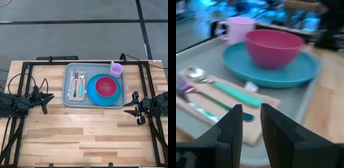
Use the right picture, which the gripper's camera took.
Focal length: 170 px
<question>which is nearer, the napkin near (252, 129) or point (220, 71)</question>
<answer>The napkin near (252, 129)</answer>
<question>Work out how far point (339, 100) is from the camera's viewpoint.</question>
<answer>Around 40.9 centimeters</answer>
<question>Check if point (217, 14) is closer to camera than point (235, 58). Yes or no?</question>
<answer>No</answer>
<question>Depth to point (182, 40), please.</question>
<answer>Around 282.1 centimeters</answer>
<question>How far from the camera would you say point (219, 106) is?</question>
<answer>Around 31.2 centimeters</answer>
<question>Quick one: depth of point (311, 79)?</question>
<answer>Around 42.4 centimeters</answer>
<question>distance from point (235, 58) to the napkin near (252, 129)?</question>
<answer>Around 25.3 centimeters</answer>
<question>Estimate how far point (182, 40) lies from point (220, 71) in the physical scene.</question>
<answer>Around 281.4 centimeters</answer>
